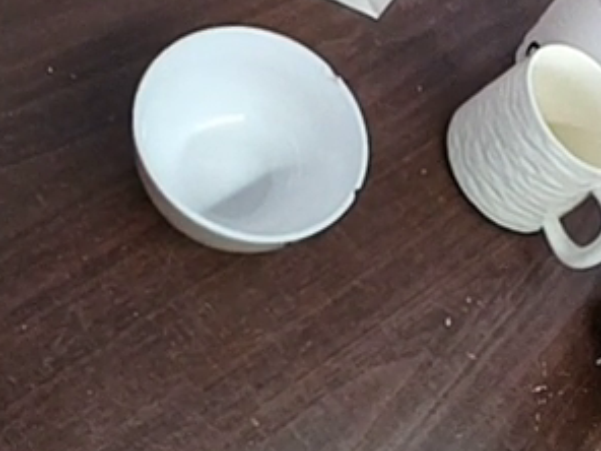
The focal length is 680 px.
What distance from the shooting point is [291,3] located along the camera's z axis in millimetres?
446

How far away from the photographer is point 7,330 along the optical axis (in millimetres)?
307

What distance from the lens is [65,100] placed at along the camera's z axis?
1.188 feet

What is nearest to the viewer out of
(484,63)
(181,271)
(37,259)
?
(37,259)

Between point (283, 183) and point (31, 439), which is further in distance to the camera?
point (283, 183)

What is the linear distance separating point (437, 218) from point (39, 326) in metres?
0.243

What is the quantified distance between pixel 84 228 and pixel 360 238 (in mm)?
156

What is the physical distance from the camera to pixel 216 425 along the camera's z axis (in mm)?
326

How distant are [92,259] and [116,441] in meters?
0.092

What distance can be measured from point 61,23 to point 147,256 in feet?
0.505

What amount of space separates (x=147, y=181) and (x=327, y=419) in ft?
0.502

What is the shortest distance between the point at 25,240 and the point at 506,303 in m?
0.285

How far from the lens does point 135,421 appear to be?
313 mm

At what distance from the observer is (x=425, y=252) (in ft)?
1.335

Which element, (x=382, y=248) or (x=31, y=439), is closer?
(x=31, y=439)

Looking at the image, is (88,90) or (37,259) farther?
(88,90)

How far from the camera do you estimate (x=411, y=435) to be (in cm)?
35.9

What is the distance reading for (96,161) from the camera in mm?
355

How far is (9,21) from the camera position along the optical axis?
1.205 ft

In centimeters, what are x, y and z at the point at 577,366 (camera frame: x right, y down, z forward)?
(18.2, 9.2, 41.8)

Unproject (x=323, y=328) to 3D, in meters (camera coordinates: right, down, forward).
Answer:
(0.013, 0.055, 0.366)

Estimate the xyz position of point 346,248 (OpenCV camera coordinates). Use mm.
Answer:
(26, 13, 389)

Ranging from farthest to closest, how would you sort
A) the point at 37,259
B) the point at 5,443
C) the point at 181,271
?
the point at 181,271 → the point at 37,259 → the point at 5,443
